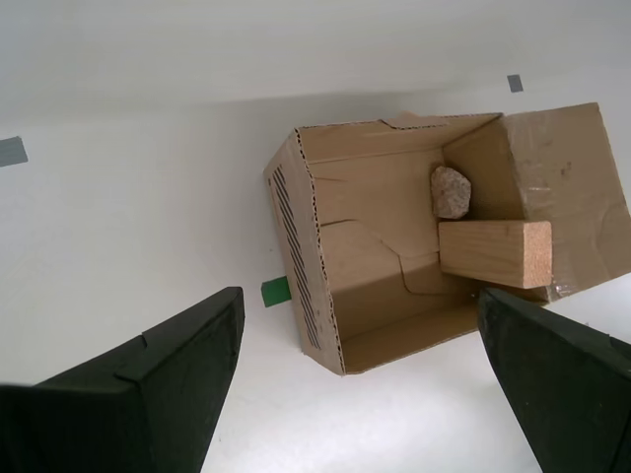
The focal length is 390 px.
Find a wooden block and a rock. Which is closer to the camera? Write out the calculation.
Wooden block: pixel (503, 251), depth ~ 37.0 cm
Rock: pixel (450, 186), depth ~ 44.8 cm
Depths: 37.0 < 44.8
Answer: wooden block
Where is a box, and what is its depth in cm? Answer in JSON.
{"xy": [373, 300], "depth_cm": 43.2}
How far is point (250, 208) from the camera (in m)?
0.402
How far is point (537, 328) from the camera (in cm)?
8.0
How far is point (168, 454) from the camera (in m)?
0.066
